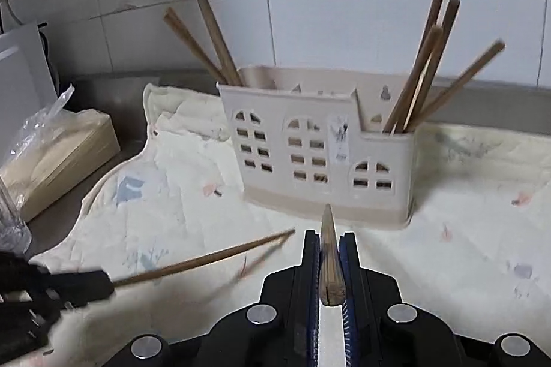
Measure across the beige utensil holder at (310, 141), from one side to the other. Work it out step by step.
Real size ~ 15.3 cm
Opposite edges: (310, 217), (319, 69)
Apparent size = sqrt((319 - 310)**2 + (217 - 69)**2) = 148 px
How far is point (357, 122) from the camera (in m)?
0.312
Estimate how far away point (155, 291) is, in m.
0.306
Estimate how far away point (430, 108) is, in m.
0.277
